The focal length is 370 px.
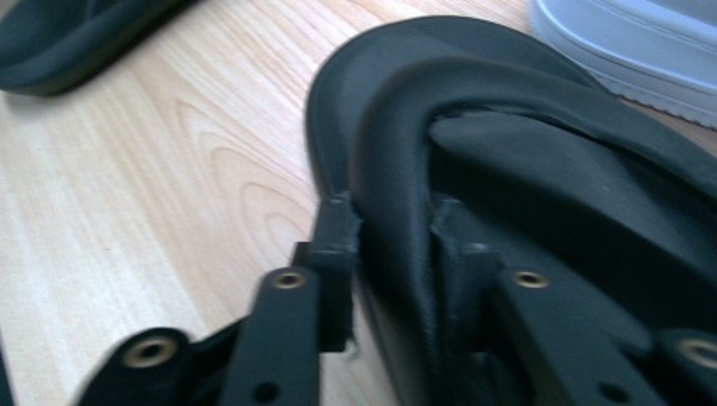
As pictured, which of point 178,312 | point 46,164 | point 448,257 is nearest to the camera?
point 448,257

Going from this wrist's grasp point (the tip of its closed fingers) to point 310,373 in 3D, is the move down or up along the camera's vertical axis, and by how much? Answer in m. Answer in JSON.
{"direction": "down", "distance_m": 0.017}

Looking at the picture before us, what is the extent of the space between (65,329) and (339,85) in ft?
0.53

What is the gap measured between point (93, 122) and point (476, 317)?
243 mm

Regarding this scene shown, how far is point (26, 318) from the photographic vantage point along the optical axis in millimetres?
170

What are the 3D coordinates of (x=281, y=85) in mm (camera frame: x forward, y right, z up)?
(198, -41, 63)

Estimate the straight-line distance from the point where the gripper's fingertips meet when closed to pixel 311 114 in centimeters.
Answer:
7.0

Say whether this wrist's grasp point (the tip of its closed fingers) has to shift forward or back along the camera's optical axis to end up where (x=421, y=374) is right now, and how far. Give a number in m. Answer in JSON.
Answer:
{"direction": "back", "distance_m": 0.032}

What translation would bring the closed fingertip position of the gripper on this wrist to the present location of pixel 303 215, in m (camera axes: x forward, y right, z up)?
(0.048, -0.032, 0.001)

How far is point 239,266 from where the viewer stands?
15.7cm

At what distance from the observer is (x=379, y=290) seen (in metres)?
0.09

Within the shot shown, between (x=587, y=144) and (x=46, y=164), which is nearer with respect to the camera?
(x=587, y=144)

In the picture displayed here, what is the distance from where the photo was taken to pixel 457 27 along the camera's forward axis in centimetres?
16.7

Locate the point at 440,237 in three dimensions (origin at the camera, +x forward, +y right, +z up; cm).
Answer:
(8.1, 1.8, -0.8)

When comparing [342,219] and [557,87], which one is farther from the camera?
[557,87]

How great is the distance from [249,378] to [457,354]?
46mm

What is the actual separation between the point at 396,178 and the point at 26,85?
24.6 cm

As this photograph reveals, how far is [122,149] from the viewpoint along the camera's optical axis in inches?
8.01

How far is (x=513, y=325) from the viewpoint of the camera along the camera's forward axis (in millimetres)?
62

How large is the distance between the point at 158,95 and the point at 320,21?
0.346 ft

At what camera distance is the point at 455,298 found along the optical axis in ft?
0.25

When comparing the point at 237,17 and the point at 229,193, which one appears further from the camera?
the point at 237,17

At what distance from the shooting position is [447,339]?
0.08 metres

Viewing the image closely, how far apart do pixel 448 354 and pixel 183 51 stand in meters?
0.24

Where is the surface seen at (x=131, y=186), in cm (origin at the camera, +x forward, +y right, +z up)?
(19.0, -11.8, 0.8)

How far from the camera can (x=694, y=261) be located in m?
0.09

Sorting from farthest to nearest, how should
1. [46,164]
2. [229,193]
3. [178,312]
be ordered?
[46,164] > [229,193] > [178,312]
